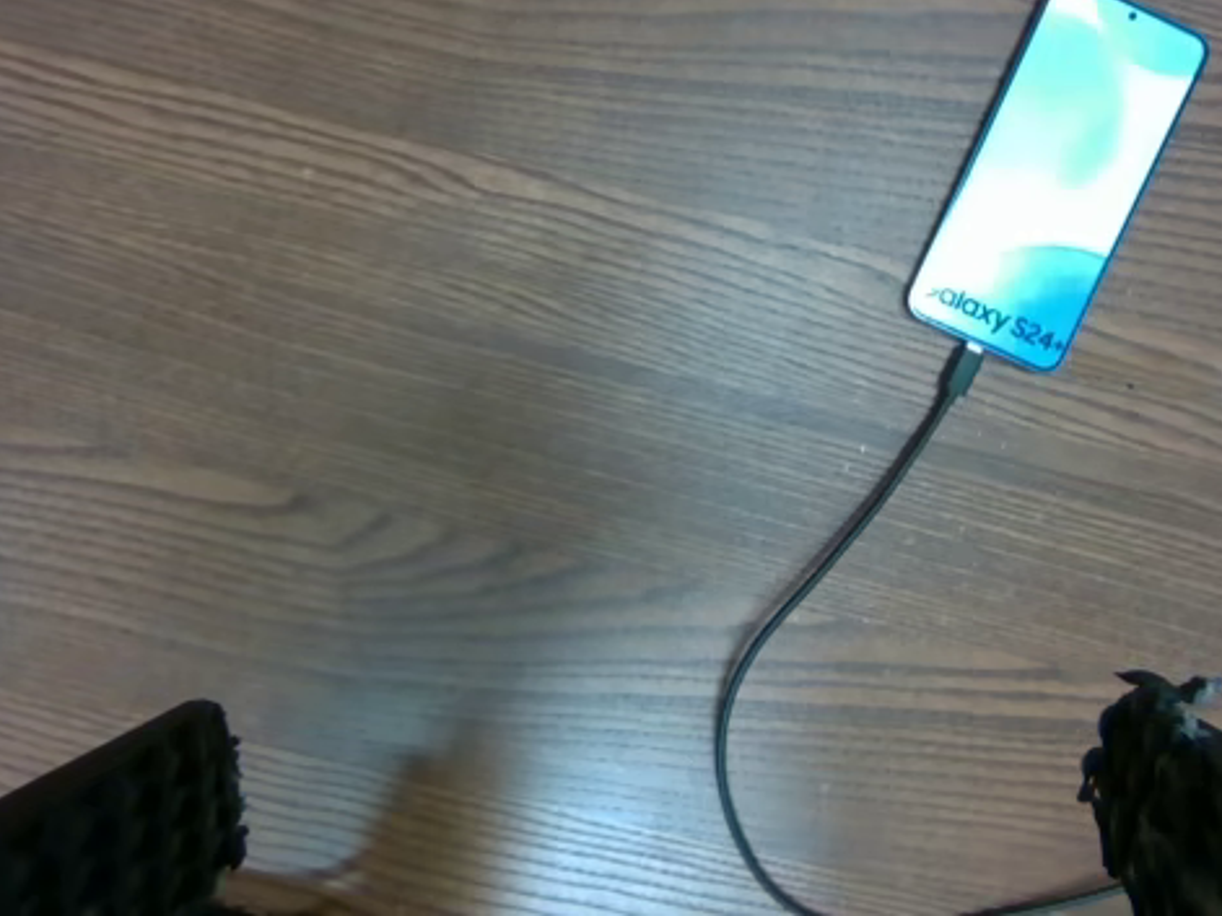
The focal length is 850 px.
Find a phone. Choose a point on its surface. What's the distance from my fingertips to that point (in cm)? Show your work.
Where the fingertips would meet: pixel (634, 749), depth ≈ 9.5 cm
Phone: pixel (1111, 60), depth ≈ 35.8 cm
Ahead = object depth − fingertip depth = 35.8 − 9.5 = 26.3 cm
Right of the fingertips ≈ 20.2 cm
Down from the fingertips ≈ -20.1 cm
Distance = √(ahead² + right² + down²) = √(26.3² + 20.2² + (-20.1)²) = 38.8 cm
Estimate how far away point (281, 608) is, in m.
0.383
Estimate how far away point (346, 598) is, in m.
0.383
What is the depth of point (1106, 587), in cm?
39.2
